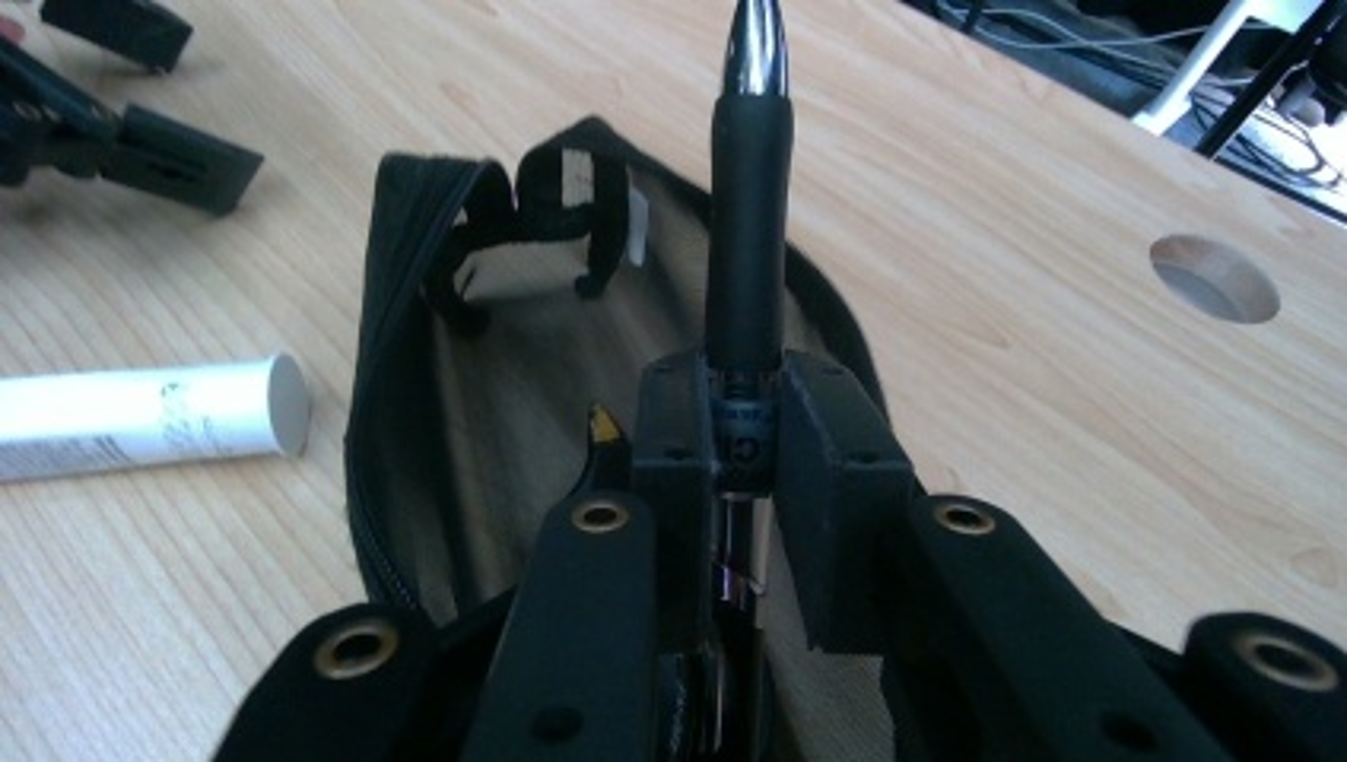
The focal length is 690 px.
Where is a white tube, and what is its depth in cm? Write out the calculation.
Location: (119, 420)
Endpoints: (148, 370), (156, 462)
Span in the image = sqrt((156 - 148)^2 + (462 - 370)^2) = 92 px
Real span ≈ 2.3 cm
Distance = focal length * real span / span in the image = 690 * 2.3 / 92 = 17.2 cm
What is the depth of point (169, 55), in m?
0.272
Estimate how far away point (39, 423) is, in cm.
16.1
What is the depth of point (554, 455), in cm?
19.2
